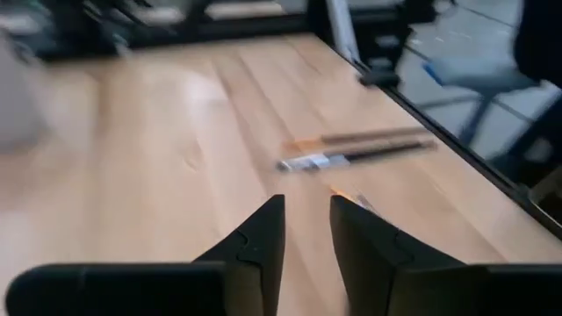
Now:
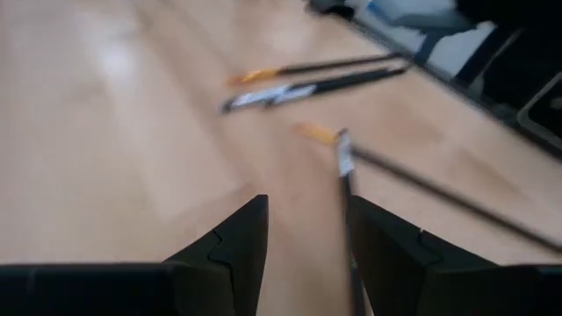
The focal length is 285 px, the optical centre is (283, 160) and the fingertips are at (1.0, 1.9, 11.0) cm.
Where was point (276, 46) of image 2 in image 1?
[324, 115]
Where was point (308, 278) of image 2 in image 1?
[316, 309]
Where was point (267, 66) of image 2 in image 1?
[315, 133]
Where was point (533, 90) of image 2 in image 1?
[545, 172]
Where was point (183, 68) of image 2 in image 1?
[251, 132]
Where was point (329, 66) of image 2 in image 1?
[367, 137]
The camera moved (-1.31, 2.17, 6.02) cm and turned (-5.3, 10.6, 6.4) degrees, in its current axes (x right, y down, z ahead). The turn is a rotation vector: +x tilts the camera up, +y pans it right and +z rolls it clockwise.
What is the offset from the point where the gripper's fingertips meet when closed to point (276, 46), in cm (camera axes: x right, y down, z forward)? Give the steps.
Match in image 1: (324, 115)
Lens distortion: small
Corrected for the turn = (324, 115) rotated by (5.3, -10.6, -6.4) degrees = (265, 87)
Shift in y = 87 - 46 = 41 px
Pixels from centre = 87 - 160 = -73 px
Depth = (focal length × move down - pixels from centre × move ahead) / shift = (285 × 2.17 - (-73) × 6.02) / 41 = (618.45 - (-439.46)) / 41 = 1057.91 / 41 = 25.8 cm
Right of the camera ≈ -0.7 cm
Down from the camera ≈ -10.5 cm
Offset = (right, down, depth) - fingertips = (-0.7, -10.5, 25.8) - (1.0, 1.9, 11.0) = (-1.7, -12.4, 14.8) cm
Between the fingers? no
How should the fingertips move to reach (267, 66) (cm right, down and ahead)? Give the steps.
Match in image 1: (315, 133)
Lens distortion: small
Corrected for the turn = (315, 133) rotated by (5.3, -10.6, -6.4) degrees = (258, 106)
Shift in y = 106 - 66 = 40 px
Pixels from centre = 106 - 160 = -54 px
Depth = (focal length × move down - pixels from centre × move ahead) / shift = (285 × 2.17 - (-54) × 6.02) / 40 = (618.45 - (-325.08)) / 40 = 943.53 / 40 = 23.6 cm
Right of the camera = (x - centre x) × depth / focal length = (267 - 283) × 23.6 / 285 = -1.3 cm
Down from the camera = (y - centre y) × depth / focal length = (66 - 160) × 23.6 / 285 = -7.8 cm
Offset = (right, down, depth) - fingertips = (-1.3, -7.8, 23.6) - (1.0, 1.9, 11.0) = (-2.3, -9.7, 12.6) cm
Between the fingers? no
